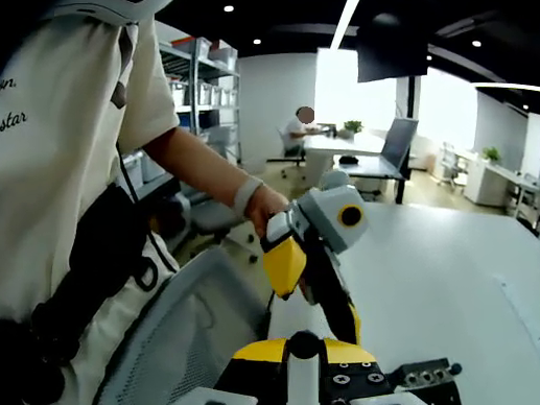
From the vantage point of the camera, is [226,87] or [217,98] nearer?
[217,98]

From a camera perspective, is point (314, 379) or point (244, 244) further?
point (244, 244)

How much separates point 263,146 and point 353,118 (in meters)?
1.88

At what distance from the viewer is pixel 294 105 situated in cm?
407.4

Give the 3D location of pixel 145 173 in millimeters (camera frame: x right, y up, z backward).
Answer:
(-929, 242, -1469)

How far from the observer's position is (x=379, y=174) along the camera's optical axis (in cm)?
78.8

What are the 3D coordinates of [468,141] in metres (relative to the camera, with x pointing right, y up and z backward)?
(4.477, 1.682, -3.504)

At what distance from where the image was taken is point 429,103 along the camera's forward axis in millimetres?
3549

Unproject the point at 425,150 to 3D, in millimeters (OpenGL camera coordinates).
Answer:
(3360, 1291, -3966)

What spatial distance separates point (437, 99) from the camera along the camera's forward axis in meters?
3.45

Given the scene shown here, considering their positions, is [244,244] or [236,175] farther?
[244,244]

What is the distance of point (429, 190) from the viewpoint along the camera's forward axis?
10.342 ft

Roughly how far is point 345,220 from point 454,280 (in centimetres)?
40.2

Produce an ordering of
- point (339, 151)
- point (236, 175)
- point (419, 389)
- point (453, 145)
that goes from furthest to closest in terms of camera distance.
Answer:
point (453, 145) > point (339, 151) > point (236, 175) > point (419, 389)

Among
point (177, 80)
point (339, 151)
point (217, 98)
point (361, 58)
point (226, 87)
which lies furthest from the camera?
point (226, 87)

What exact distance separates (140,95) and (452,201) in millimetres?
3951

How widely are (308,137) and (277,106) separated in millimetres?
1417

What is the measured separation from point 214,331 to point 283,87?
4461 mm

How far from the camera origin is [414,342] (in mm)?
253

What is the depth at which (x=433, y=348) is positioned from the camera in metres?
0.23

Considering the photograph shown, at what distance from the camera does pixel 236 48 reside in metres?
3.73

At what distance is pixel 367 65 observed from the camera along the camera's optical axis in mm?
895

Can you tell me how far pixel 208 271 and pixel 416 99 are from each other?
510.8cm
